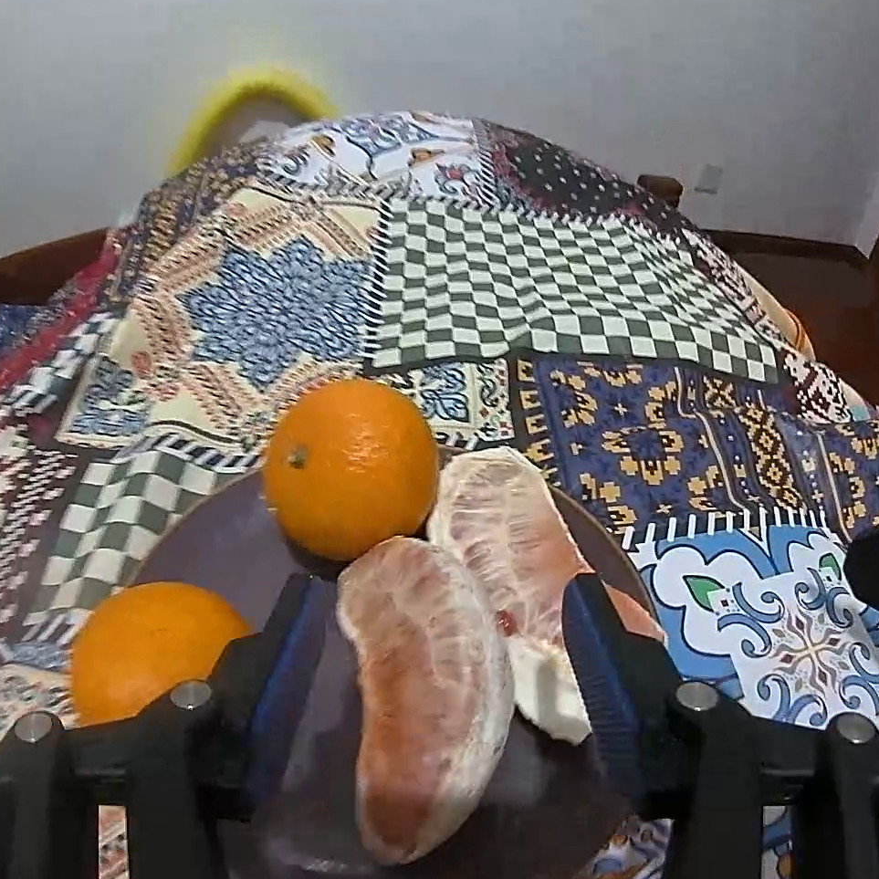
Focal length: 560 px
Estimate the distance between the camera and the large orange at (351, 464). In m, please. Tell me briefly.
Its depth is about 0.181 metres.
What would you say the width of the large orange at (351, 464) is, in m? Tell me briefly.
The large orange at (351, 464): about 0.062 metres.
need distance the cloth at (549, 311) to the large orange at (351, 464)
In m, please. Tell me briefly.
Somewhere around 0.186 metres.
